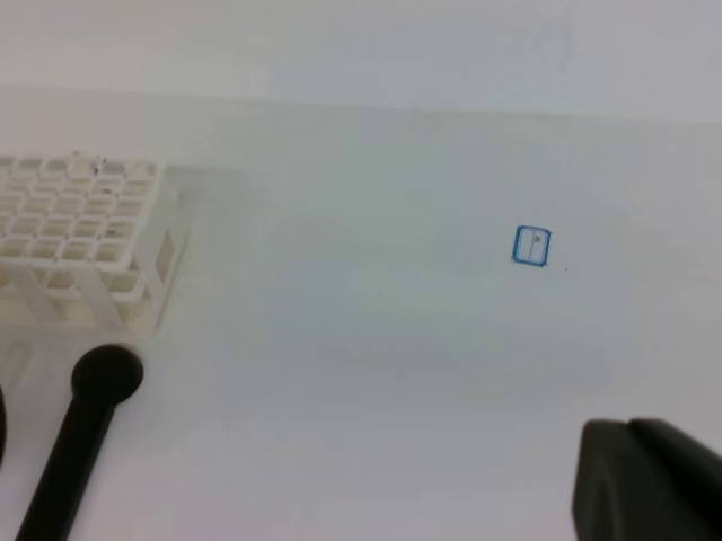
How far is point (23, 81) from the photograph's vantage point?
1.943ft

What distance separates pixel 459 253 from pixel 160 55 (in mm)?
293

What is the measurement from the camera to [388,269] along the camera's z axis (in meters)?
0.489

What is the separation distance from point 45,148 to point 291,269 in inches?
9.10

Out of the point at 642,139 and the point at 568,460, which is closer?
the point at 568,460

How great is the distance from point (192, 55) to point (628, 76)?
1.153 feet

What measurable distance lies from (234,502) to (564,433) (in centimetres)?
20.0

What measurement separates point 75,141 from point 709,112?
0.520 m

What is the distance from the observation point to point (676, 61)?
1.770ft

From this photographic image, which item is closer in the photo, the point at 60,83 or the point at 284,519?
the point at 284,519

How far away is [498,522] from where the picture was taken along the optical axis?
0.384 m

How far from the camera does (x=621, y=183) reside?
546 mm

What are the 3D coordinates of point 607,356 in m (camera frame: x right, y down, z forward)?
(0.170, 0.043, 0.452)

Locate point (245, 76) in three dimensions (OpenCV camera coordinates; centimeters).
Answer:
(-8.6, -17.9, 57.4)

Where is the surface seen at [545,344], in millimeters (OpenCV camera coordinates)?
(130, 36, 456)

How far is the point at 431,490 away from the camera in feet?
1.290

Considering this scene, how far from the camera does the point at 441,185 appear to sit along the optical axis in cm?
54.1

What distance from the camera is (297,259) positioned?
0.491m

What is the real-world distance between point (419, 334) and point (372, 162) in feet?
0.544

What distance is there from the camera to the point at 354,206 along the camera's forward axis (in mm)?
524
